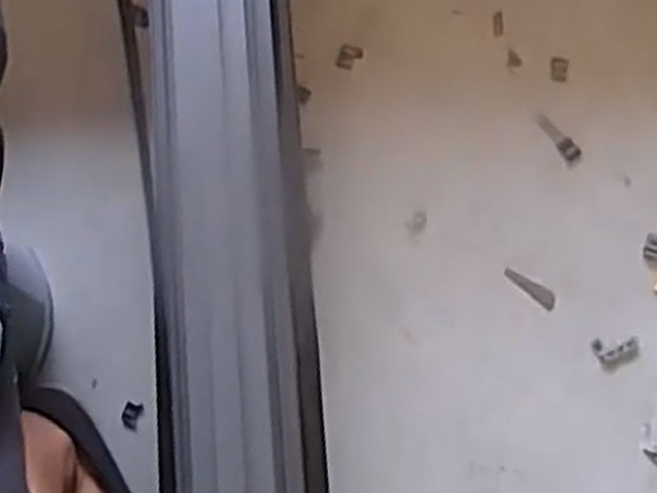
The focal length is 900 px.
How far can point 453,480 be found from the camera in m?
0.62

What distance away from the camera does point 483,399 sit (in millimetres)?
635

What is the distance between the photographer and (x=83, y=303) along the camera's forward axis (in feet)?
2.11

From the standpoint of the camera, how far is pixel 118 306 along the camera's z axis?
0.64 metres

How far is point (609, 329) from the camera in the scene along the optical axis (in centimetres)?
64.8

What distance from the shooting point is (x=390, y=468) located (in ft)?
2.04

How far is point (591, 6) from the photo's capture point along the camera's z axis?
701mm

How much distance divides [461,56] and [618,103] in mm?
123

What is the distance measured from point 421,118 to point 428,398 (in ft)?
0.68

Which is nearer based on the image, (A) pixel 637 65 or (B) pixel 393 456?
(B) pixel 393 456

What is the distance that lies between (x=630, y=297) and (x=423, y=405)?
0.17 m

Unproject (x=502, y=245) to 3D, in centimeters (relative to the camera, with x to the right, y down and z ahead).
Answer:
(12.7, -0.1, 66.0)

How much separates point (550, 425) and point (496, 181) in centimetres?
18.0

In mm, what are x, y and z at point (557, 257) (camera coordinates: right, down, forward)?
(166, 8, 660)

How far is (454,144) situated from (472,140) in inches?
0.54

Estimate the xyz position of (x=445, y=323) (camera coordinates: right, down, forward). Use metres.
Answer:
(0.083, 0.055, 0.647)

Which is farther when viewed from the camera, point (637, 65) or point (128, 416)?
point (637, 65)

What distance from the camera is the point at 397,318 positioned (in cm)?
64.3

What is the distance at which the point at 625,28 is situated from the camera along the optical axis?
699mm

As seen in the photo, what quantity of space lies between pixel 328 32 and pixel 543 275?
0.24m
